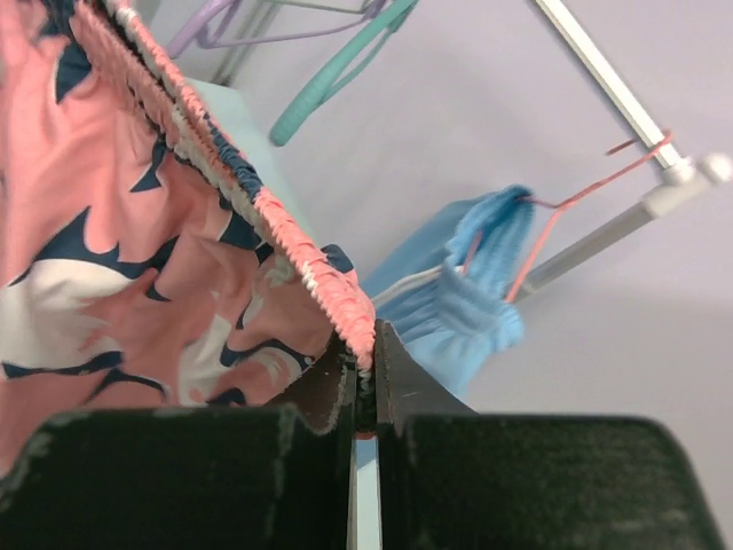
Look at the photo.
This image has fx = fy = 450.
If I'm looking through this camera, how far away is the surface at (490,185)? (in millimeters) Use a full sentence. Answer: Relative to the camera, the surface at (490,185) sits at a depth of 665 millimeters.
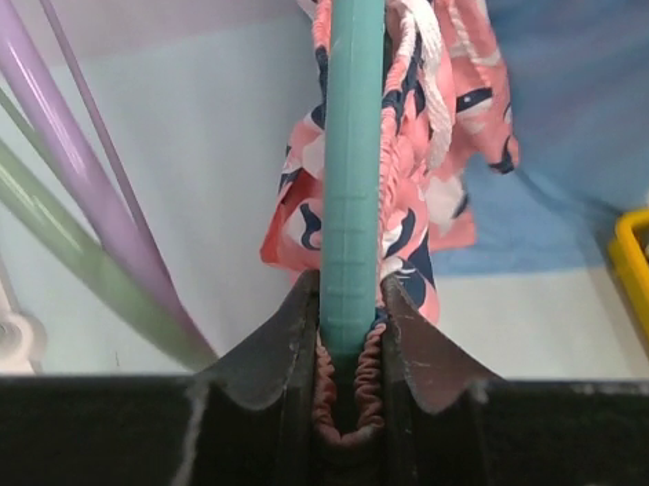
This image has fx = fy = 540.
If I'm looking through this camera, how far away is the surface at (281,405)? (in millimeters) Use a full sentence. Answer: Relative to the camera, the surface at (281,405) sits at a depth of 63 millimeters.
